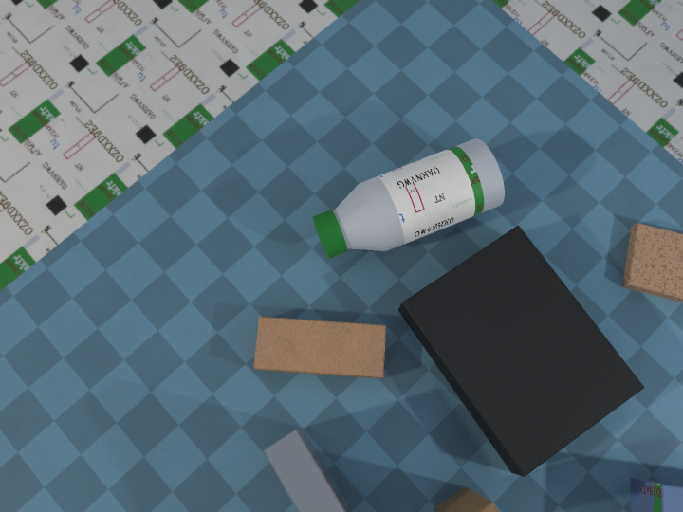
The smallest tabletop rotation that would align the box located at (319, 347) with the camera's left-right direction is 4 degrees.
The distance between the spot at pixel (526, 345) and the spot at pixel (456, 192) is 10.6 cm.
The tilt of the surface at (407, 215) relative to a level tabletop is 33 degrees.
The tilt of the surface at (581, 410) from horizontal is 0 degrees.
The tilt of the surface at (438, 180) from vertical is 89 degrees.
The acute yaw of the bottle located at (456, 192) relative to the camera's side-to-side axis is 22 degrees.
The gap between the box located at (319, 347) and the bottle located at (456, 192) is 4.1 cm.
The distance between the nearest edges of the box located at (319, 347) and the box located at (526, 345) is 1.5 cm.
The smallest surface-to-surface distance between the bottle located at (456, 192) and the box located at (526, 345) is 1.8 cm.
